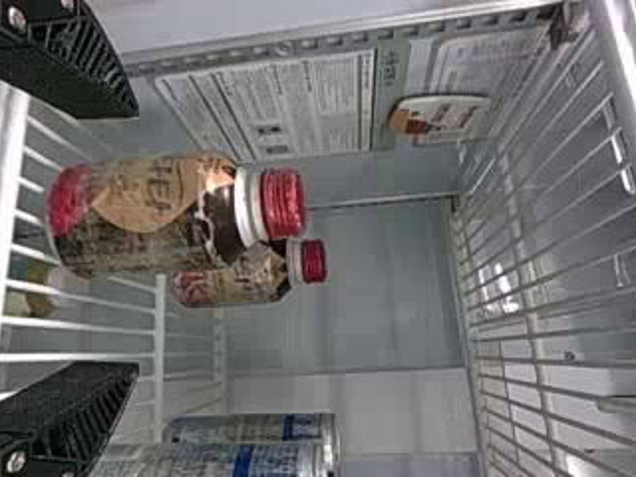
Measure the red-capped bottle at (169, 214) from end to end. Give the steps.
True size ≈ 12.6 cm
Endpoints: (51, 227), (302, 200)
Size in the image = √((302 - 51)² + (227 - 200)²) = 252 px
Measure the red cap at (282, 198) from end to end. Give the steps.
True size ≈ 3.5 cm
Endpoints: (280, 170), (286, 238)
Size in the image = √((286 - 280)² + (238 - 170)²) = 68 px
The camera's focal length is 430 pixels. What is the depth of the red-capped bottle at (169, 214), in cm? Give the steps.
Depth = focal length × true size / size in the image = 430 × 12.6 / 252 = 21.5 cm
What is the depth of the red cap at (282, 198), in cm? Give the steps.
Depth = focal length × true size / size in the image = 430 × 3.5 / 68 = 22.1 cm
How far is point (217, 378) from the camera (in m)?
0.48
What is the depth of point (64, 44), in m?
0.12
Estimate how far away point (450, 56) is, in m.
0.26
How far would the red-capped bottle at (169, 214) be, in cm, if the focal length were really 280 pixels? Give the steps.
Depth = focal length × true size / size in the image = 280 × 12.6 / 252 = 14.0 cm
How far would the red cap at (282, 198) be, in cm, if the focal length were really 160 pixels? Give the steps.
Depth = focal length × true size / size in the image = 160 × 3.5 / 68 = 8.2 cm
